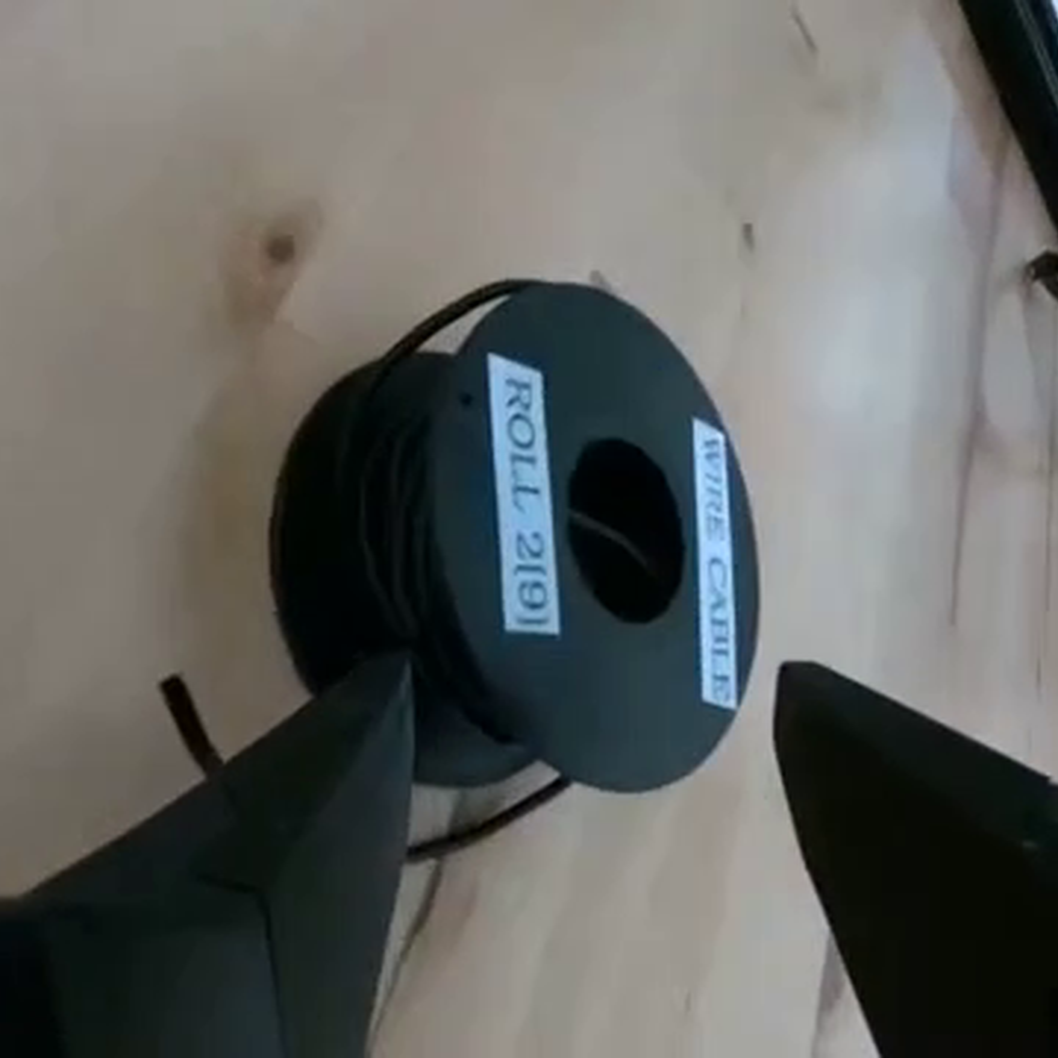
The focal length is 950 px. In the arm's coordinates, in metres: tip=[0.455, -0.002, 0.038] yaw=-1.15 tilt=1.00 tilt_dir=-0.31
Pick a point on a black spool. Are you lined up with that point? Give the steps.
Black spool: pixel (574, 692)
Going straight down, the gripper lands at: (576, 698)
Offset right in the image ≈ -0.001 m
Offset up in the image ≈ 0.000 m
Image right, in the arm's axes = (cos(yaw), sin(yaw)) = (cos(-1.15), sin(-1.15)) = (0.408, -0.913)
Image up, in the arm's axes = (-sin(yaw), cos(yaw)) = (0.913, 0.408)
Move = offset right * image right + offset up * image up = -0.001 * (0.408, -0.913) + 0.000 * (0.913, 0.408) = (0.000, 0.001) m
Target = tip + move = (0.455, -0.002) + (0.000, 0.001) = (0.455, -0.001) m
Length of the move = sqrt(0.000^2 + 0.001^2) = 0.001 m
Lined up (within 0.02 m)? 0.001 < 0.02, so yes
